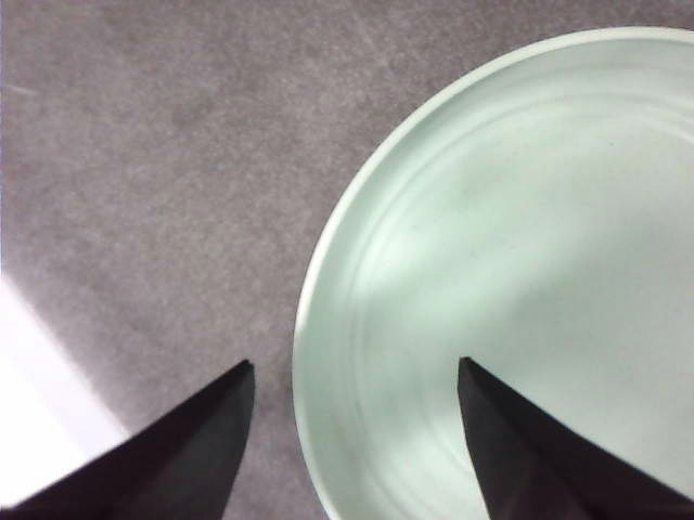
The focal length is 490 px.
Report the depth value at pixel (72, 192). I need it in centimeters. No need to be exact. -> 16 cm
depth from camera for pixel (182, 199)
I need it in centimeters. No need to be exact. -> 16 cm
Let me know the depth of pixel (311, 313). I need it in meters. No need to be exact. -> 0.14 m
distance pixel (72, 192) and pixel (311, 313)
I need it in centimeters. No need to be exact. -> 9 cm
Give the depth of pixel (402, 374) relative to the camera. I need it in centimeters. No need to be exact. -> 17 cm
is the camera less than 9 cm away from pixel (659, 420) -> No
